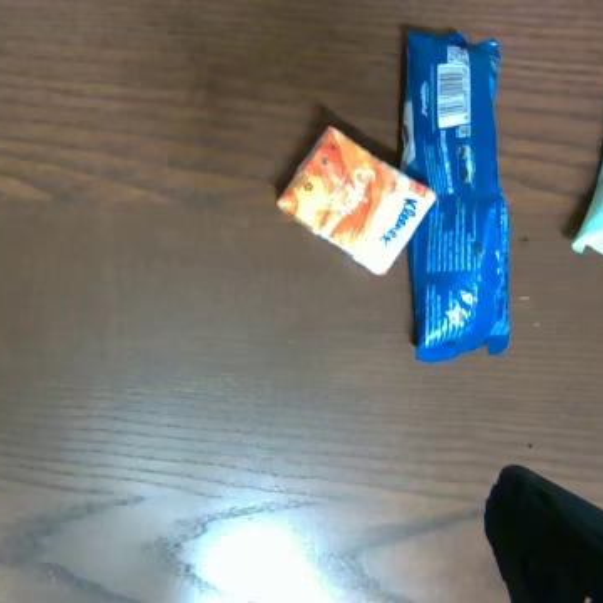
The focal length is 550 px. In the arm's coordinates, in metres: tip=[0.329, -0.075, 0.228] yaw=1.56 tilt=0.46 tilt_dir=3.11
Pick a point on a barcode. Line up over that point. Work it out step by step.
Barcode: pixel (454, 91)
Where the gripper would land: (218, 361)
Error right in the image ≈ 0.126 m
Error up in the image ≈ 0.154 m
Image right, in the arm's axes = (cos(yaw), sin(yaw)) = (cos(1.56), sin(1.56)) = (0.011, 1.000)
Image up, in the arm's axes = (-sin(yaw), cos(yaw)) = (-1.000, 0.011)
Move = error right · image right + error up · image up = 0.126 · (0.011, 1.000) + 0.154 · (-1.000, 0.011) = (-0.153, 0.128) m
Goal = tip + move = (0.329, -0.075) + (-0.153, 0.128) = (0.176, 0.053) m
Distance to move = √((-0.153)² + 0.128²) = 0.199 m
Lined up to begin with (within 0.02 m)? 0.199 ≥ 0.02, so no
